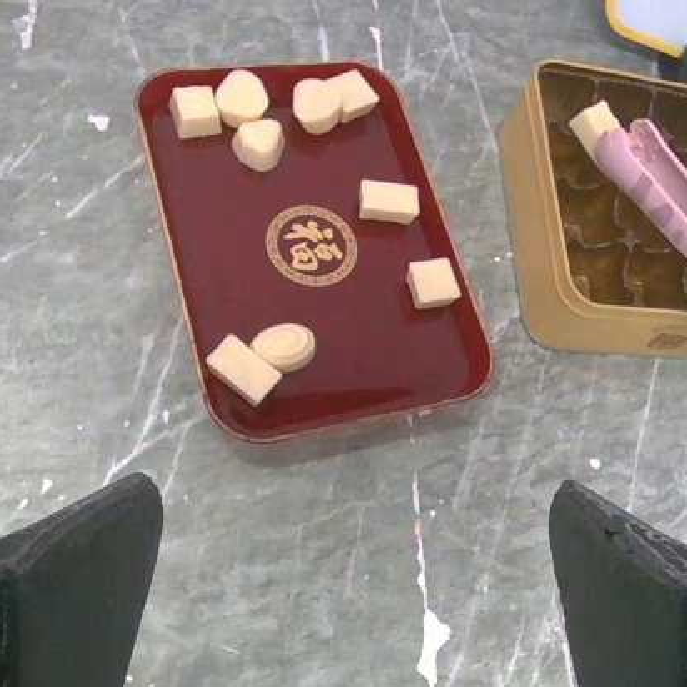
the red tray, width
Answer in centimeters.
Somewhere near 16.8 cm.
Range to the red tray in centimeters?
Maybe 42.6 cm.
